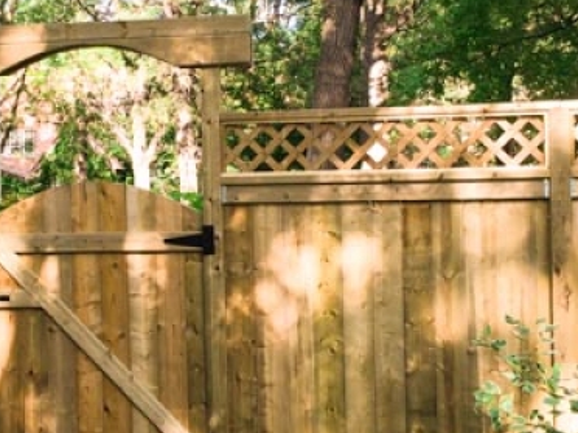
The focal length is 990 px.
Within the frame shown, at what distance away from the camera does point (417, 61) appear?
15417 millimetres

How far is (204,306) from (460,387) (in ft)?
4.63

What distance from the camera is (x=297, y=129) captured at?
541cm

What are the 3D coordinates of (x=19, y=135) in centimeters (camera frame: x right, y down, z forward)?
(-1018, -306, 3665)

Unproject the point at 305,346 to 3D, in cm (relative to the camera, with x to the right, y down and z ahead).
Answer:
(8, 70, 538)

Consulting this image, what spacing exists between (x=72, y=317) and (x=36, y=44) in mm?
1516

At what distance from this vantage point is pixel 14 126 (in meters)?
26.9

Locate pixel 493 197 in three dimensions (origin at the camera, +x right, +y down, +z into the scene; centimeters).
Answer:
(105, -10, 528)

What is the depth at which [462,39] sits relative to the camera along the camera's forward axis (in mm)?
13155

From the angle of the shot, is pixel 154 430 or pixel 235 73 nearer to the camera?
pixel 154 430

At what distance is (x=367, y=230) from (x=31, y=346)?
197cm

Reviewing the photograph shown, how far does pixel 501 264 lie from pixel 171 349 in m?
1.81

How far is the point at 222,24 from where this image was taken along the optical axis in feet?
17.0

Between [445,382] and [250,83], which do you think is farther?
[250,83]

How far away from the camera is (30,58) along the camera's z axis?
5290mm

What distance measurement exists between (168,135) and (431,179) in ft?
77.3

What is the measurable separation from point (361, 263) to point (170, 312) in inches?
42.2

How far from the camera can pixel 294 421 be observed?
5386mm

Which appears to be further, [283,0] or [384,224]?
[283,0]

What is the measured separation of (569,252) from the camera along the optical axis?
5.25 metres

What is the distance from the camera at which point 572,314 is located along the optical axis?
5264 mm
